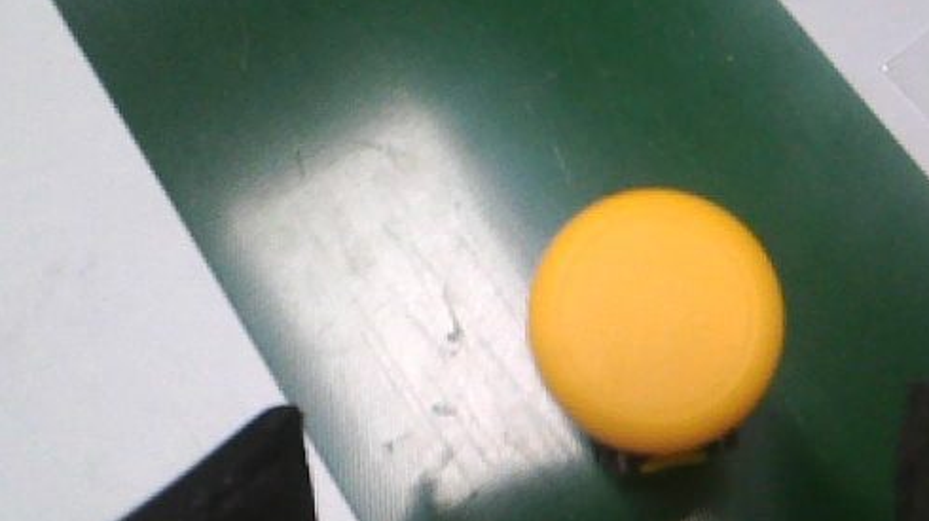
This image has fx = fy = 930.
width (the yellow button): 3.7cm.
